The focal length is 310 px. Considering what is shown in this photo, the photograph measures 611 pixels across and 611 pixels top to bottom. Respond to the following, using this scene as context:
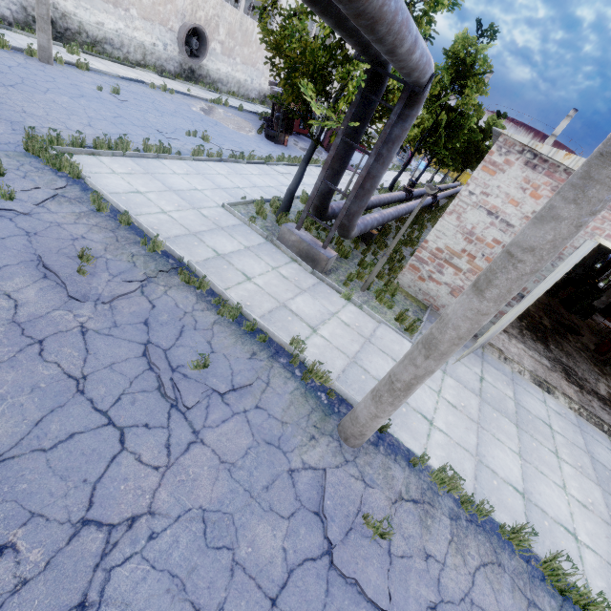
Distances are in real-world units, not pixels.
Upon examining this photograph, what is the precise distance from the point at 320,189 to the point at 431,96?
1528 cm

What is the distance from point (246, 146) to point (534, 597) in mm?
18318

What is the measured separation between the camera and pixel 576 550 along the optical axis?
5.25 meters

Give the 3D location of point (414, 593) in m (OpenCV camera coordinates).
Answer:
(1.33, 3.50, 3.71)

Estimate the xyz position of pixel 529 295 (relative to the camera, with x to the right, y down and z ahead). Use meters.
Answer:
(4.99, -0.22, 6.81)

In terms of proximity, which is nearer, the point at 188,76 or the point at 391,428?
the point at 391,428

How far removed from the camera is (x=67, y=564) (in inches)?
108

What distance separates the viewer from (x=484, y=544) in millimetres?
4617

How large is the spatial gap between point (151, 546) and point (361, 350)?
16.4 ft

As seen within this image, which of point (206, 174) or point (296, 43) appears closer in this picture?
point (296, 43)

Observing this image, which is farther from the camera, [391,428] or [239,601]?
[391,428]

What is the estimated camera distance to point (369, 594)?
11.4 ft

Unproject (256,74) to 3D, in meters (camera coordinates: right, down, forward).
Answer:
(-4.39, -20.57, 27.25)

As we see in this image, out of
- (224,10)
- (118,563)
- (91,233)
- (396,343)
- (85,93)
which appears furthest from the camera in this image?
(224,10)

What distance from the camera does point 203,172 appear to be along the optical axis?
11.0 metres

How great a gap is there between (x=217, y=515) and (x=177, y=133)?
47.0ft

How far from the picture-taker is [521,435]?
707 cm

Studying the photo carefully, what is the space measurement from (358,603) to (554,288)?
870 inches

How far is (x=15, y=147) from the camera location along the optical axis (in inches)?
287

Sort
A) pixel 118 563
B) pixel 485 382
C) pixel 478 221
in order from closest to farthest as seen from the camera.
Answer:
pixel 118 563 < pixel 485 382 < pixel 478 221

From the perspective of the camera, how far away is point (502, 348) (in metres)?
10.1

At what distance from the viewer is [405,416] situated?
5957 millimetres

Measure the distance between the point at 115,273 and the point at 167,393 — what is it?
2767 mm
